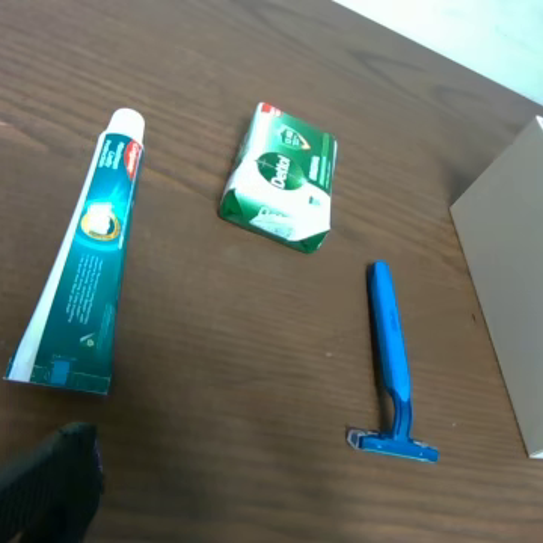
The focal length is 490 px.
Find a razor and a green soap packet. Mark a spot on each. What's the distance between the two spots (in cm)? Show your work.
Razor: pixel (391, 444), depth ≈ 21.7 cm
Green soap packet: pixel (278, 193), depth ≈ 25.5 cm
Gap across the image ≈ 12.9 cm
Depth gap = 25.5 − 21.7 = 3.8 cm
Straight-line distance = √(gap across the image² + depth gap²) = √(12.9² + 3.8²) = 13.4 cm
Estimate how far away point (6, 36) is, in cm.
27.2
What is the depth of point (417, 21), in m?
0.547
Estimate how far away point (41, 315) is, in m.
0.180
